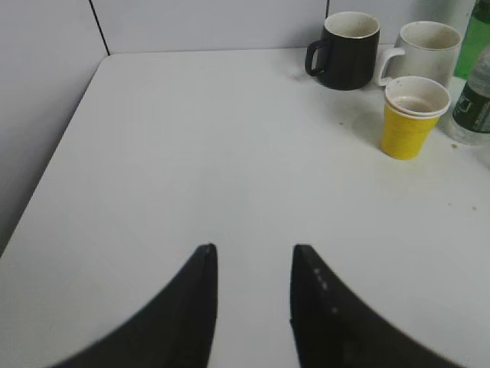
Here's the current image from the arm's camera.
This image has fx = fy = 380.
Panning which way, right or left, would be sensible if you want the yellow cup at pixel [417, 101] centred in the shot? right
Would swinging the camera left bring the label at pixel [472, 110] closer to the middle of the image? no
